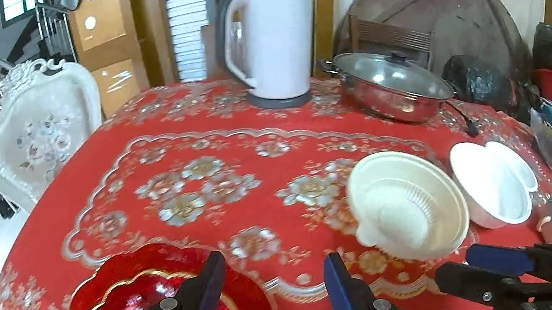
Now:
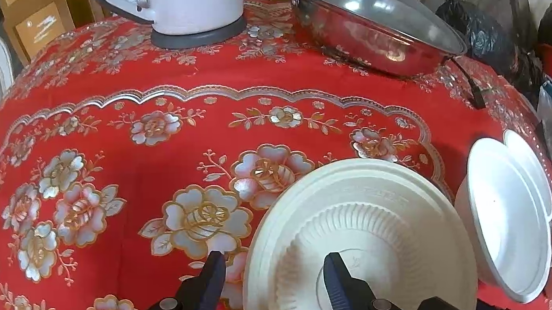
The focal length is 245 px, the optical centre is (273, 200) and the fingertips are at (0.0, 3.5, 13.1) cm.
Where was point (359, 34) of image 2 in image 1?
[384, 97]
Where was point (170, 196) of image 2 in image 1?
[291, 179]
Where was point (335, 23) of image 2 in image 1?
[368, 92]
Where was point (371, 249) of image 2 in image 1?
[405, 203]
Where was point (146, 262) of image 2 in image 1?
[279, 208]
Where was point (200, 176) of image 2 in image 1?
[307, 171]
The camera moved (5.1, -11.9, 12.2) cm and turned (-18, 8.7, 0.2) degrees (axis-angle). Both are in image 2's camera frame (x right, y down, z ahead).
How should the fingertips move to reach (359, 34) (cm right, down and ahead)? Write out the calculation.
Match in image 1: (384, 97)
Lens distortion: too large to triangulate
Estimated depth: about 20.2 cm
Right of the camera: about 9.0 cm
Down from the camera: about -17.4 cm
From the fingertips = (right, down, depth) - fingertips = (9.0, -17.4, 20.2) - (0.0, 3.5, 13.1) = (9.0, -20.9, 7.1) cm
Between the fingers? no
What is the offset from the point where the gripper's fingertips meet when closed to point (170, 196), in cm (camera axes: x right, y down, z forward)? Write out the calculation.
Match in image 1: (291, 179)
Lens distortion: small
With the camera's turn undone = (291, 179) rotated by (18, -8.7, -0.2) degrees = (253, 96)
Shift in y = 96 - 196 = -100 px
Pixels from centre = 96 - 200 = -104 px
Depth = (focal length * move down - pixels from centre * move ahead) / shift = (245 * (-11.9) - (-104) * 12.2) / (-100) = (-2915.5 - (-1268.8)) / (-100) = -1646.7 / (-100) = 16.5 cm
Right of the camera: about -7.4 cm
Down from the camera: about -0.3 cm
From the fingertips = (right, down, depth) - fingertips = (-7.4, -0.3, 16.5) - (0.0, 3.5, 13.1) = (-7.4, -3.8, 3.4) cm
Between the fingers? no
